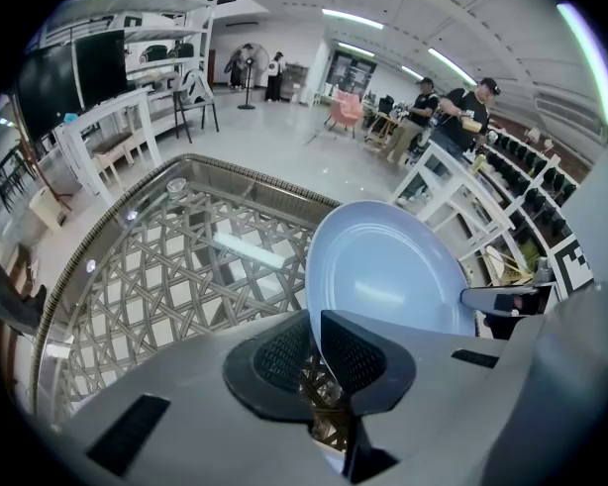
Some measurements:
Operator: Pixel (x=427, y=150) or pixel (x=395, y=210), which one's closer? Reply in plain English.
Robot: That's pixel (x=395, y=210).
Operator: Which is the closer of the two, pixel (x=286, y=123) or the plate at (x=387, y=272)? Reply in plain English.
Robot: The plate at (x=387, y=272), by the look of it.
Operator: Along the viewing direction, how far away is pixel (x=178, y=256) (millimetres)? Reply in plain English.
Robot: I'd say 140mm.
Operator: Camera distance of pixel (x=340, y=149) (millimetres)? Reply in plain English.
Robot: 2023mm or so.
